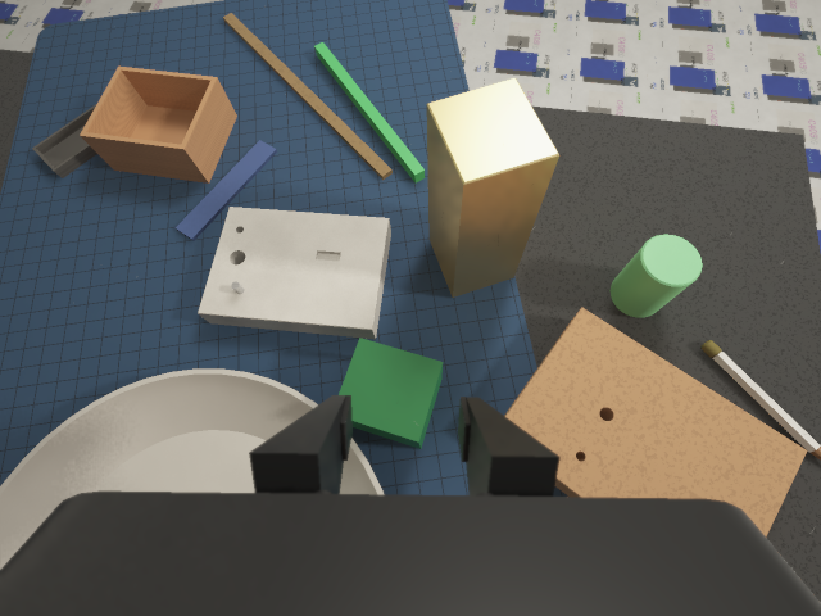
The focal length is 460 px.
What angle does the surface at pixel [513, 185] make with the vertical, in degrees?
0

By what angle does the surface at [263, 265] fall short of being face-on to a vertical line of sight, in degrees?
0

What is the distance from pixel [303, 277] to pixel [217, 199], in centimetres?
12

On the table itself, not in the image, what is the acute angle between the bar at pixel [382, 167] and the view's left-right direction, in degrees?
50

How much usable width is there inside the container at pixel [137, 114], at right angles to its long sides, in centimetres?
7

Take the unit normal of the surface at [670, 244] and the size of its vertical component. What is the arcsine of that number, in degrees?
90

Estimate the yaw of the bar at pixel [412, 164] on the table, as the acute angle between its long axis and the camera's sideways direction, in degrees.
58

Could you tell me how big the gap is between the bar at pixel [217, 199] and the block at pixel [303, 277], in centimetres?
2

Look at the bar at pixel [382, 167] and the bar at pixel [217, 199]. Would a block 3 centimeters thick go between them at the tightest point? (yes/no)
Yes

